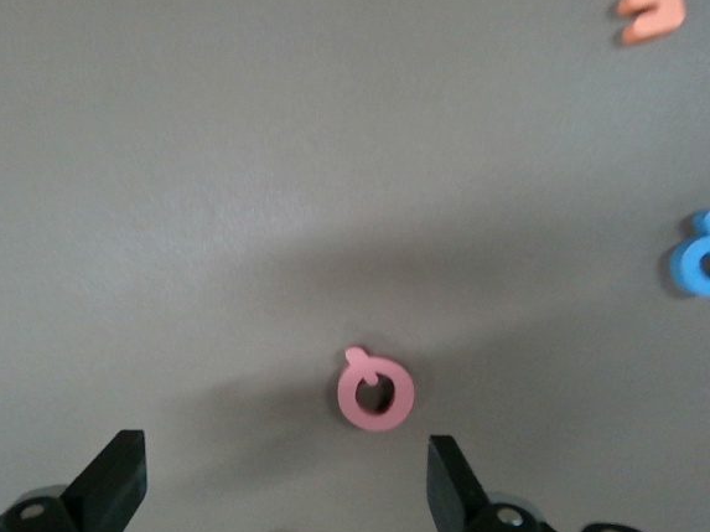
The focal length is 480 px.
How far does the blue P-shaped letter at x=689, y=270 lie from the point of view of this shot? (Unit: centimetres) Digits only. 19.9
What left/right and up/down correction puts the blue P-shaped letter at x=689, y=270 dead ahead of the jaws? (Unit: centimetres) 16.6 right, 6.1 up
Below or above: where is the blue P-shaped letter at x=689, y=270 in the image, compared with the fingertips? above
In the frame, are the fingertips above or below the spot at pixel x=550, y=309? below
